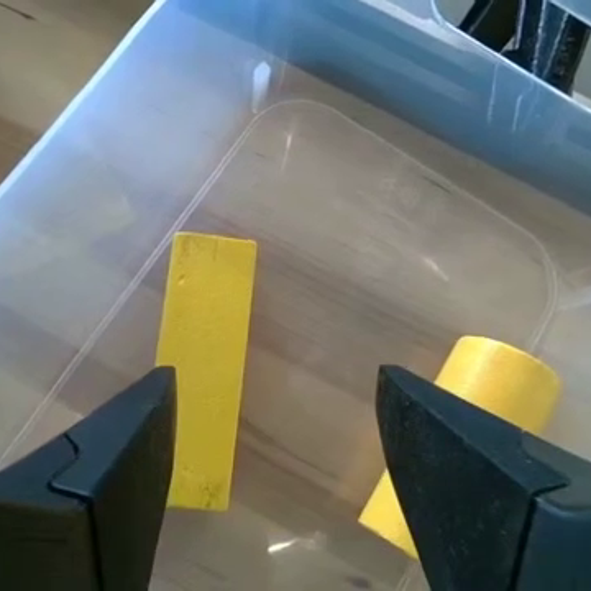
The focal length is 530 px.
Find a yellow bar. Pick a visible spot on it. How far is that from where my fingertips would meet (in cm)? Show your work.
Where the fingertips would meet: pixel (284, 387), depth: about 10.9 cm
Yellow bar: pixel (206, 325), depth: about 15.1 cm
Ahead = object depth - fingertip depth = 15.1 - 10.9 = 4.2 cm
Right of the fingertips: about -1.8 cm
Down from the fingertips: about -1.0 cm
Total distance = sqrt(ahead^2 + right^2 + down^2) = sqrt(4.2^2 + (-1.8)^2 + (-1.0)^2) = 4.7 cm
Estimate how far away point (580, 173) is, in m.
0.182
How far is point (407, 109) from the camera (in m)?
0.186
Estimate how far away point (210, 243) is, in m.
0.156
